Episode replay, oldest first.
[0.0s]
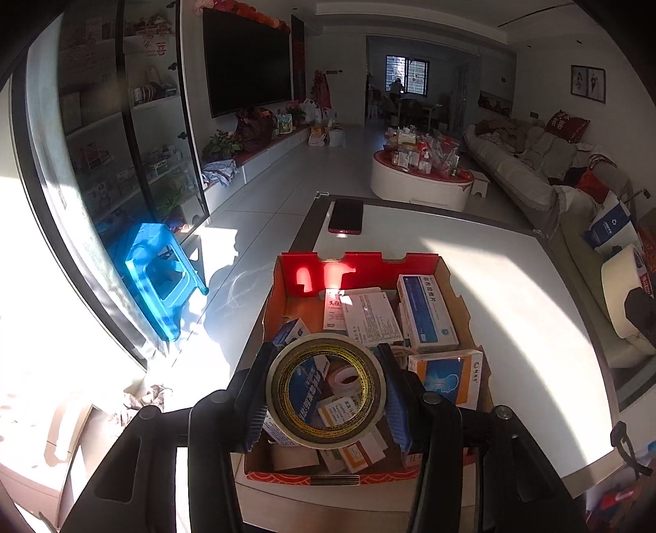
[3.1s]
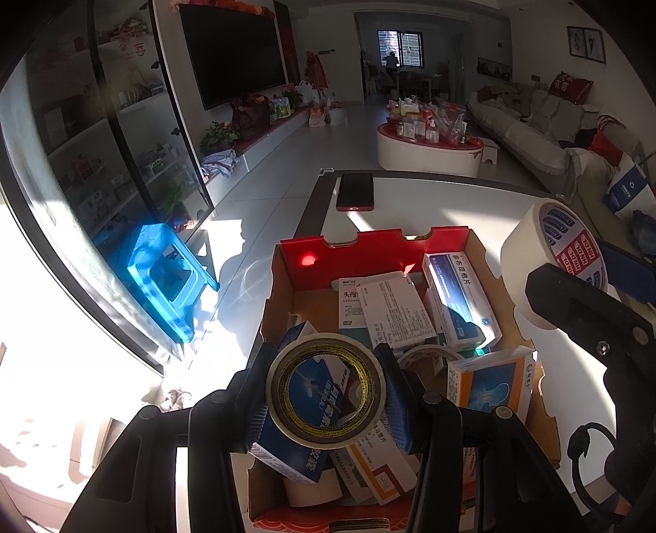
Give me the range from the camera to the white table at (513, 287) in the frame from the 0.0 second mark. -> About 37.9 centimetres
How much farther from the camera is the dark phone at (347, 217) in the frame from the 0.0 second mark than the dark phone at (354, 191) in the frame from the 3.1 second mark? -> 7.5 centimetres
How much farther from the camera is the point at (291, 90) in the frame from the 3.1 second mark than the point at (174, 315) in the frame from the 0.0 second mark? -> 176.0 centimetres
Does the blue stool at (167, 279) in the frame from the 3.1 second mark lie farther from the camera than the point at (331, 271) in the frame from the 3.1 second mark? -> Yep
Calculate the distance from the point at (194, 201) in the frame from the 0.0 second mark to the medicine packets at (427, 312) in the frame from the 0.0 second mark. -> About 166.8 centimetres
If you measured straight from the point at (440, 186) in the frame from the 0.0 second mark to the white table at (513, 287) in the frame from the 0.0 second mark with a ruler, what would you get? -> About 116.4 centimetres
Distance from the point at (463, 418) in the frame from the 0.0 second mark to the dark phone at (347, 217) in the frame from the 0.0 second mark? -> About 48.6 centimetres
